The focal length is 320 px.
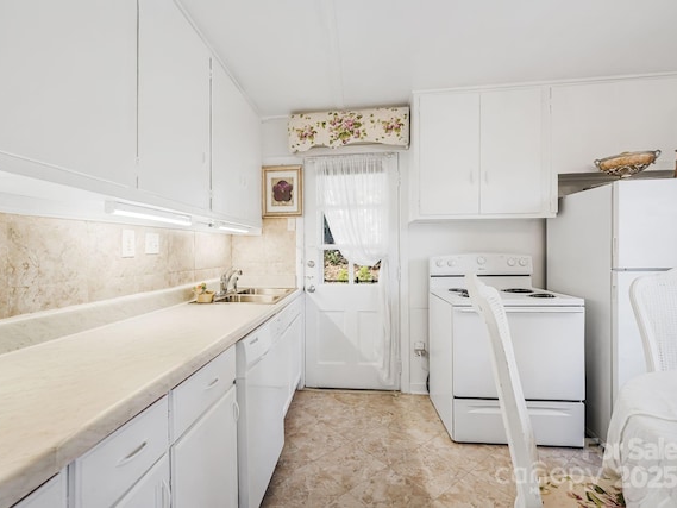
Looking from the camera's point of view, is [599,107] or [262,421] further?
[599,107]

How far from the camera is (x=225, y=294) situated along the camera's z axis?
2328 mm

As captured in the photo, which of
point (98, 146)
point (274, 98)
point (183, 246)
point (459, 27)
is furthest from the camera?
point (274, 98)

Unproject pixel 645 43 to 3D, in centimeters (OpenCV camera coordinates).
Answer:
(184, -127, 201)

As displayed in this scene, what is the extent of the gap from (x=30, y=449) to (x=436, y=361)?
246 cm

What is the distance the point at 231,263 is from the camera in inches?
116

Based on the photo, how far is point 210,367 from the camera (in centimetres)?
108

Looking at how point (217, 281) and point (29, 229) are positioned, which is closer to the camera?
point (29, 229)

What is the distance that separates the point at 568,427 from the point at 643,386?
130 cm

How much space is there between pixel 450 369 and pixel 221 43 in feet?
8.20

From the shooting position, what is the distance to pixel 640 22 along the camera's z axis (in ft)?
5.91

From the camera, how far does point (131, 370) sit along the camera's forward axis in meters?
0.86

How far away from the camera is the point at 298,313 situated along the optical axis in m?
2.68

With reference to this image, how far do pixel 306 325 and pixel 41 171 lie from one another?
7.85 feet

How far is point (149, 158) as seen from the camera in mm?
1223

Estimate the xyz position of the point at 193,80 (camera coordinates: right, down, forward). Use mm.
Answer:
(-740, -881, 1591)

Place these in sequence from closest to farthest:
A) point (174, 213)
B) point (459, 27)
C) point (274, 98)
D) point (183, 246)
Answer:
1. point (174, 213)
2. point (459, 27)
3. point (183, 246)
4. point (274, 98)

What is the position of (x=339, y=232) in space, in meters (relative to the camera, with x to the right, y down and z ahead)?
(0.00, -0.20, 2.94)

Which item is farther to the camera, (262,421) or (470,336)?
(470,336)

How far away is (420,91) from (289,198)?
1.38 meters

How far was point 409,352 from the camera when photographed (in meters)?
2.88

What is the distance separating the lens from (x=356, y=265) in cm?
299

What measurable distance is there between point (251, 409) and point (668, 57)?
3.28m
